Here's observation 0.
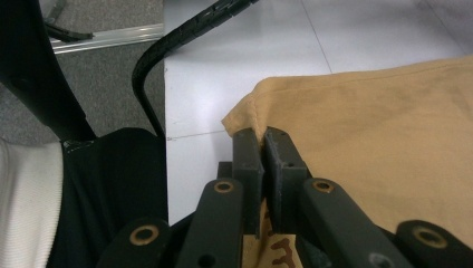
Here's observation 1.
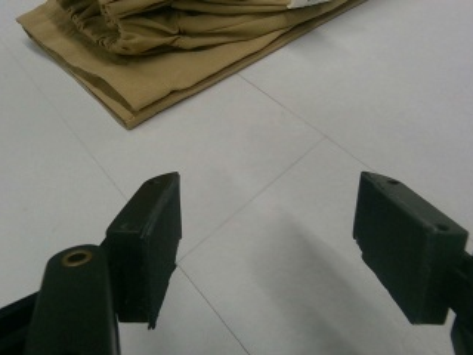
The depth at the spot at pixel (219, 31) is 0.191 metres.
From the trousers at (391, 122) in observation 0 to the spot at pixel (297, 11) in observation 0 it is 0.110 metres.
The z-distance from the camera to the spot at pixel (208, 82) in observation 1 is 0.185 metres.
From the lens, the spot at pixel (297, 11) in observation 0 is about 0.182 metres away.
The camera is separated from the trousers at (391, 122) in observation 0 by 0.120 metres.
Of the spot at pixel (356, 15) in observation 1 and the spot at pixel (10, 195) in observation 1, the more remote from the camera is the spot at pixel (356, 15) in observation 1.
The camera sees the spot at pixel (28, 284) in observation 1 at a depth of 0.138 metres.
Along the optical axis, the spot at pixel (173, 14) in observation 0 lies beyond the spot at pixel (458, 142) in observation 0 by 0.070 metres.
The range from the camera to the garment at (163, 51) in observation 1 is 0.194 metres.
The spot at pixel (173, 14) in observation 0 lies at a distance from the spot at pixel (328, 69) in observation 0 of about 0.120 metres.
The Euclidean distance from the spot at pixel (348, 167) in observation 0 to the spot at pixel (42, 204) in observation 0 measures 0.229 metres.
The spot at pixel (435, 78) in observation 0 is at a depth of 0.139 metres.
